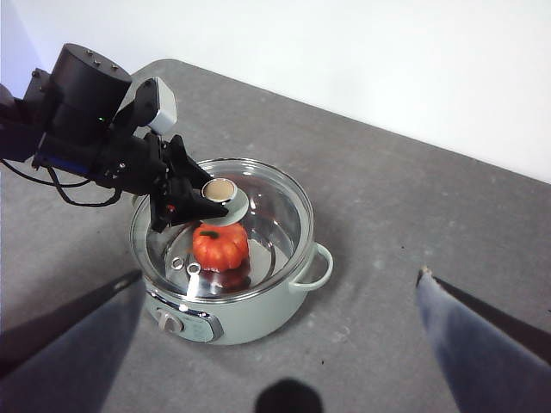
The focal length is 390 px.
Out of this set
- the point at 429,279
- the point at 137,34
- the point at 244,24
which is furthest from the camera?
the point at 137,34

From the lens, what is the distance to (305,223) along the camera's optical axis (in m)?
0.521

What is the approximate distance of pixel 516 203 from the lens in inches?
28.38

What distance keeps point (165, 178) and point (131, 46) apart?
2.865 ft

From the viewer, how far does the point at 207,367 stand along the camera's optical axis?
523 millimetres

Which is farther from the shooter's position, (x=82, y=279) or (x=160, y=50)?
(x=160, y=50)

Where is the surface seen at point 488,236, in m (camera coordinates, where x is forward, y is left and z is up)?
(0.672, -0.355, -0.054)

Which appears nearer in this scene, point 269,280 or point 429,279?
point 429,279

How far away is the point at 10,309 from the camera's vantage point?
57.8 centimetres

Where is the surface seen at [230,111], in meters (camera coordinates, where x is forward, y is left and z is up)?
(0.920, 0.124, 0.223)

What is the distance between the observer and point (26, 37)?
129.4 cm

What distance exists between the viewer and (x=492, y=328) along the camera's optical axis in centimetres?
9.2

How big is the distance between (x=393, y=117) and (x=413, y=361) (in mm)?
522

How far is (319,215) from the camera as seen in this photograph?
704mm

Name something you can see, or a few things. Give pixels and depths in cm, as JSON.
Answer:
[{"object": "pumpkin", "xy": [220, 244], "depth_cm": 52.8}]

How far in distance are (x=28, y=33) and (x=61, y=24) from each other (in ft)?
0.645

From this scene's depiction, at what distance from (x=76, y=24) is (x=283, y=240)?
3.453 ft

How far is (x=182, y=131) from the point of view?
866 millimetres
